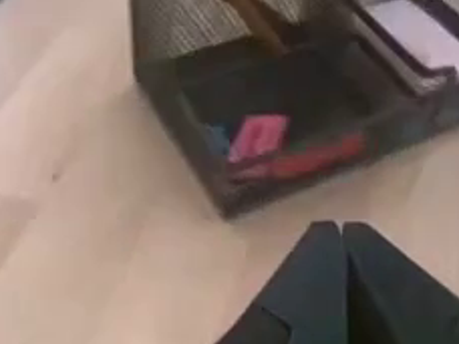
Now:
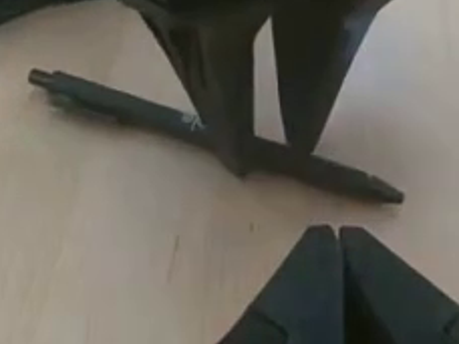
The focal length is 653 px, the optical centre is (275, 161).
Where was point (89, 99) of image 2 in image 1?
hidden
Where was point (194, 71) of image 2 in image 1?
out of view
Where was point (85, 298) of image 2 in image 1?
out of view
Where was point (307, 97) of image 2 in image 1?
out of view
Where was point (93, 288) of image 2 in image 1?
out of view
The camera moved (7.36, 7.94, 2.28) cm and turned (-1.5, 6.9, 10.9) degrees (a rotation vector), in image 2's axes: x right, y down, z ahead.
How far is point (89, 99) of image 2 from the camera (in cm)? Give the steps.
In image 1: hidden, so can't triangulate
Depth by eye ≈ 23.8 cm
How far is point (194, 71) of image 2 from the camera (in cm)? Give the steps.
In image 1: out of view, so can't triangulate
Depth by eye ≈ 20.8 cm
